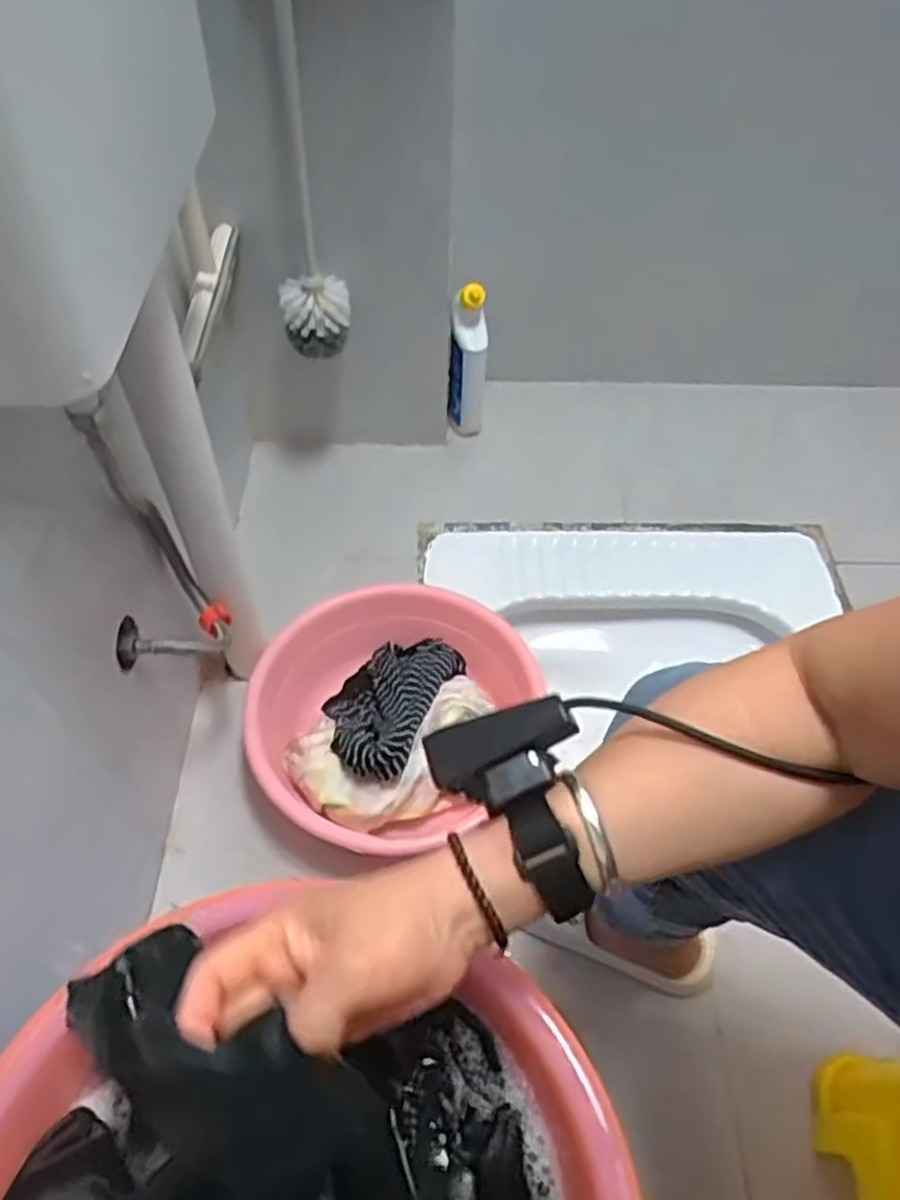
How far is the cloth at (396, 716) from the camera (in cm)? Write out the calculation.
Edge pixels: (439, 639), (351, 774)
Actual span: about 17.2 cm
Span in pixels = sqrt((439 - 351)^2 + (774 - 639)^2) = 161 px
Focal length: about 810 px
Depth = focal length * actual span / span in pixels = 810 * 17.2 / 161 = 86.5 cm
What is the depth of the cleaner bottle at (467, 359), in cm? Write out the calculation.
Edge pixels: (472, 281), (465, 437)
Actual span: about 22.5 cm
Span in pixels = sqrt((472 - 465)^2 + (437 - 281)^2) = 156 px
Depth = focal length * actual span / span in pixels = 810 * 22.5 / 156 = 116.8 cm
